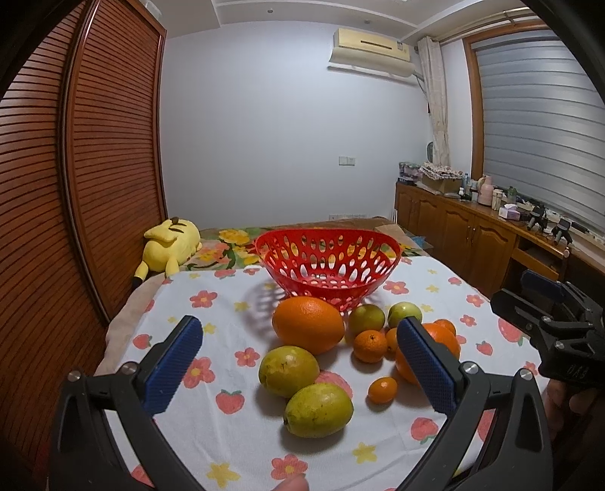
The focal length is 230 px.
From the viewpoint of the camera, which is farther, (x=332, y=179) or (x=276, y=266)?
(x=332, y=179)

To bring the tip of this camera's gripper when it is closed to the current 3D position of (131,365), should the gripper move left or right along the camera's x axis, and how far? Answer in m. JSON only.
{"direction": "left", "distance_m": 0.062}

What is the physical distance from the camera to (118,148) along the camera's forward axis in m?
0.660

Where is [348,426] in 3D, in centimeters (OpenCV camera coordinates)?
(5.1, 18.7, 19.2)

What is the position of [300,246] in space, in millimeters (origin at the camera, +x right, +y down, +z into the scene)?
(1, -9, 481)

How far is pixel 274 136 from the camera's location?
6.370ft

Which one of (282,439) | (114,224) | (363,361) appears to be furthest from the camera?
(114,224)

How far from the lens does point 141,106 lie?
773 mm

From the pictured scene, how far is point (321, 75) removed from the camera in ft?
5.699

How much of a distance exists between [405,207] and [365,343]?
87.09 inches

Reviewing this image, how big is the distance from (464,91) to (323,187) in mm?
1782

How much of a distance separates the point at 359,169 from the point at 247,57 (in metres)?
1.581

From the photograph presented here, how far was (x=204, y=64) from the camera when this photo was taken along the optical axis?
1.510 meters

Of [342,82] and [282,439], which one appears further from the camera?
[342,82]

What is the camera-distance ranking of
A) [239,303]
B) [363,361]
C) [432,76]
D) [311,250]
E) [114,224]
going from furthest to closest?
[432,76] → [114,224] → [311,250] → [239,303] → [363,361]

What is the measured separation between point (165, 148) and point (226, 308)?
2.120 m

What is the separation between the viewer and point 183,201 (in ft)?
6.705

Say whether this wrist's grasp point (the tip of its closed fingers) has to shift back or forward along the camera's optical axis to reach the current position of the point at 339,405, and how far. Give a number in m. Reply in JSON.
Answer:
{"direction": "forward", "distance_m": 0.044}

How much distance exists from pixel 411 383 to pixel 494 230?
1.425m

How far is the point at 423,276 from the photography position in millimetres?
475

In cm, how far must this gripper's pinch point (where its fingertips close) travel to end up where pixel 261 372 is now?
13.3

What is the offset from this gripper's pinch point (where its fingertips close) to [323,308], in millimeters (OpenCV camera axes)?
(27, 34, 144)

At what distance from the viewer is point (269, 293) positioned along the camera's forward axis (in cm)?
42.7

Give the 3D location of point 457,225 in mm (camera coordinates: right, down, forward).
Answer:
(1177, -190, 1454)

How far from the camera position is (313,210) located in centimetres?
230.0

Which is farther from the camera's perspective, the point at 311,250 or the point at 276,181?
the point at 276,181

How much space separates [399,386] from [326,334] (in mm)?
118
